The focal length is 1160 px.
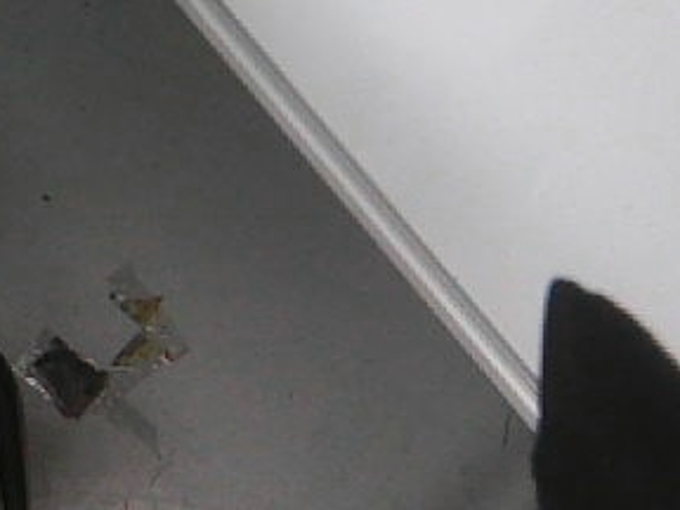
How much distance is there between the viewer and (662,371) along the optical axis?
10.5 centimetres

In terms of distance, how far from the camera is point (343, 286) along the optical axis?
1.11 metres

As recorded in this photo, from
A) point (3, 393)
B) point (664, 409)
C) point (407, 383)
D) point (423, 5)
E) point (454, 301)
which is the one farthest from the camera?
point (407, 383)

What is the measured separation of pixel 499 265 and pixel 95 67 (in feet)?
2.42

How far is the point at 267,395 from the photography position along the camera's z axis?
1087 millimetres

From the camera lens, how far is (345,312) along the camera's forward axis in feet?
3.63

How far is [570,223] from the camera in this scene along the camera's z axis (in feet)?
1.26

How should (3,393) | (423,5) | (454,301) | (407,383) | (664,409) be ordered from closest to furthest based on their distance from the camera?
(664,409)
(423,5)
(454,301)
(3,393)
(407,383)

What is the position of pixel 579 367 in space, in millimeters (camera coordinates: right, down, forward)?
(21, 10, 109)

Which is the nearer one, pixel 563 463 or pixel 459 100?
pixel 563 463

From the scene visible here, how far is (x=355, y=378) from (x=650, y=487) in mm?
1013

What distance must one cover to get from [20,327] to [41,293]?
0.114 feet

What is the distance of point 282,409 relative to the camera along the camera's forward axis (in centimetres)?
109.0

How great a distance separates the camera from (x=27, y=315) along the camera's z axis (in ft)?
3.43

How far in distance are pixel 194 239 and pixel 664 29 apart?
2.576 feet

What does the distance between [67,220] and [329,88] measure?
693 mm

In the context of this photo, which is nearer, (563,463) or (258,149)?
(563,463)

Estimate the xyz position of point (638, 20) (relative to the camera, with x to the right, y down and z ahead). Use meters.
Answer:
(0.082, -0.066, 0.331)

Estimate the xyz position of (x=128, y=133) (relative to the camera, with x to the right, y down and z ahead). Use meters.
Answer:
(-0.197, -0.112, 1.072)

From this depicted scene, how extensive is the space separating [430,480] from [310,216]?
0.858ft

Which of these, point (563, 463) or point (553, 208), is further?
point (553, 208)

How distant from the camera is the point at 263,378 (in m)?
1.09

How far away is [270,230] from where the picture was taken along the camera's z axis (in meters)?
1.09
